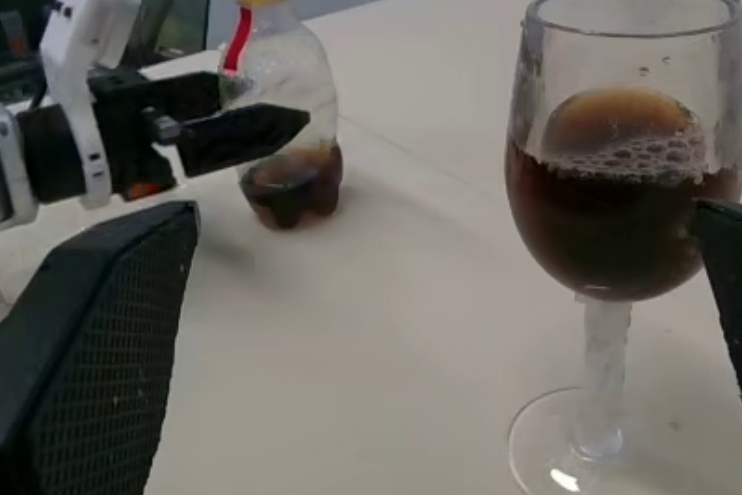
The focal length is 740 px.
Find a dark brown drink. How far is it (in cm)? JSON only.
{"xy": [291, 190], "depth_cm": 42.5}
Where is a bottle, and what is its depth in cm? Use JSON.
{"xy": [274, 60], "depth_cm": 40.3}
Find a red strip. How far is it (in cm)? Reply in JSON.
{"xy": [237, 47], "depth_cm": 40.4}
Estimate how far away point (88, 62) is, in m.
0.345
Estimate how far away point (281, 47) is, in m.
0.404
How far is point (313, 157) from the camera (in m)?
0.424
